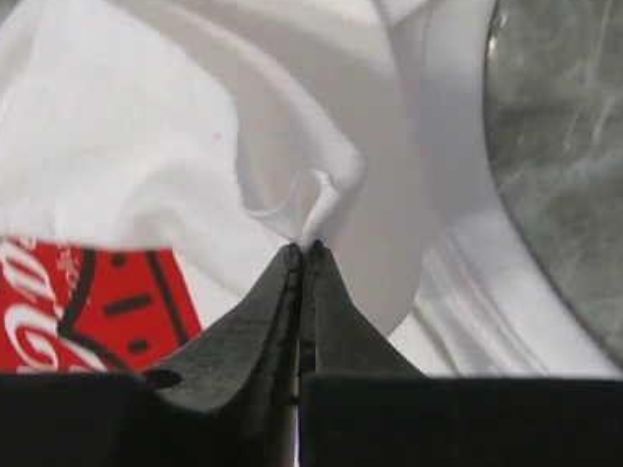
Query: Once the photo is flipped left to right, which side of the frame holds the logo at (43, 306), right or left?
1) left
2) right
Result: 2
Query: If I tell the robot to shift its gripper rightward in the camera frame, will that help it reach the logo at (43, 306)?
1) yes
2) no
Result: 2
